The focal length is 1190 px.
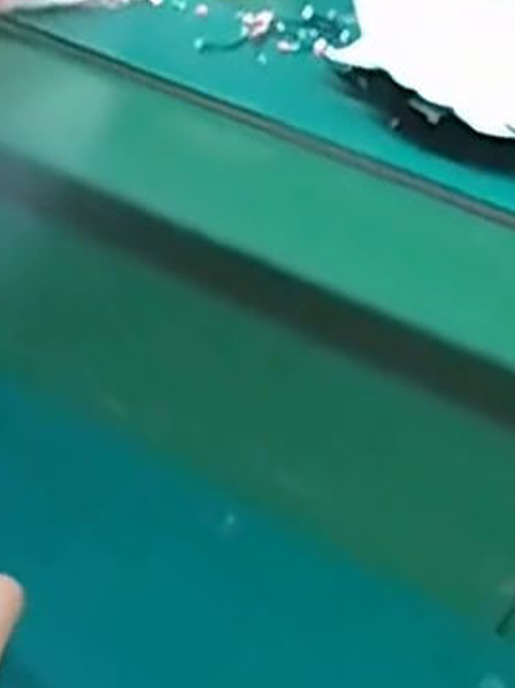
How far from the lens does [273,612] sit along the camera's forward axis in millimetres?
620

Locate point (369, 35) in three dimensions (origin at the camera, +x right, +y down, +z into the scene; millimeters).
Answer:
(105, -288, 1141)

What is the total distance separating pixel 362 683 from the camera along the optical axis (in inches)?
23.37

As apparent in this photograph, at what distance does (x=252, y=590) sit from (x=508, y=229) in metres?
0.464

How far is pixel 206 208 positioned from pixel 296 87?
14.0cm

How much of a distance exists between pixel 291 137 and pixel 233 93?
77 millimetres

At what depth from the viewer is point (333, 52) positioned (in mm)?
1129

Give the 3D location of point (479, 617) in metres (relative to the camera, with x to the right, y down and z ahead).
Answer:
(0.119, 0.147, 0.632)

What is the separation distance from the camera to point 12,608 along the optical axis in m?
0.475

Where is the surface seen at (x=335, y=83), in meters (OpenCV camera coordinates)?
(0.071, -0.239, 1.116)

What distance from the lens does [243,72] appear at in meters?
1.140

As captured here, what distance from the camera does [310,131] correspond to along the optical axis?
1.114m

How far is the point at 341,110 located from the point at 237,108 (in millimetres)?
107

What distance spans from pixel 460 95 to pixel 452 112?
3.8cm

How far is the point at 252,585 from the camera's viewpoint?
0.630 meters

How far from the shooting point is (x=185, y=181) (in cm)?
115.5

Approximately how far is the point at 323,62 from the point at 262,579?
628 millimetres

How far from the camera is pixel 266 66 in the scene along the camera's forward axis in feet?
3.730
